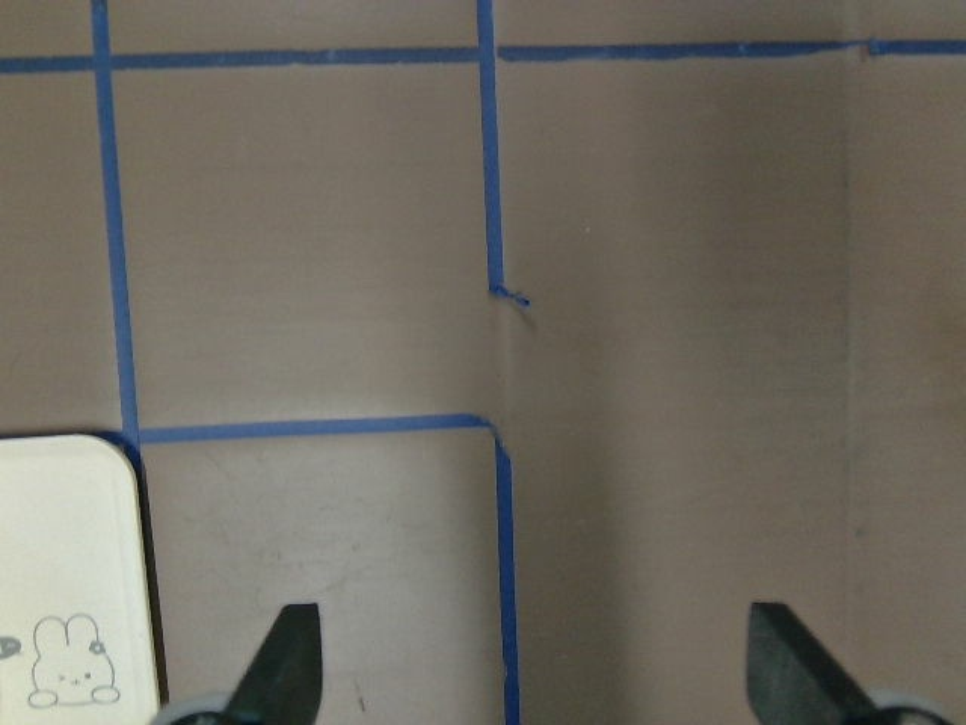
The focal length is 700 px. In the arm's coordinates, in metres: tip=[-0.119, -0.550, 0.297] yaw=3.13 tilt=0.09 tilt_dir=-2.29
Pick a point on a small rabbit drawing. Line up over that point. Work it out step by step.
Small rabbit drawing: at (71, 668)
Going straight down, the gripper lands at: (483, 430)
Gap right in the picture ≈ -0.276 m
Gap up in the picture ≈ -0.152 m
Picture right, in the arm's axes = (cos(yaw), sin(yaw)) = (cos(3.13), sin(3.13)) = (-1.000, 0.012)
Picture up, in the arm's axes = (-sin(yaw), cos(yaw)) = (-0.012, -1.000)
Move = gap right × picture right + gap up × picture up = -0.276 × (-1.000, 0.012) + (-0.152) × (-0.012, -1.000) = (0.278, 0.149) m
Target = tip + move = (-0.119, -0.550) + (0.278, 0.149) = (0.159, -0.401) m
Distance to move = √(0.278² + 0.149²) = 0.315 m
Lined up before the move (within 0.02 m)? 0.315 ≥ 0.02, so no
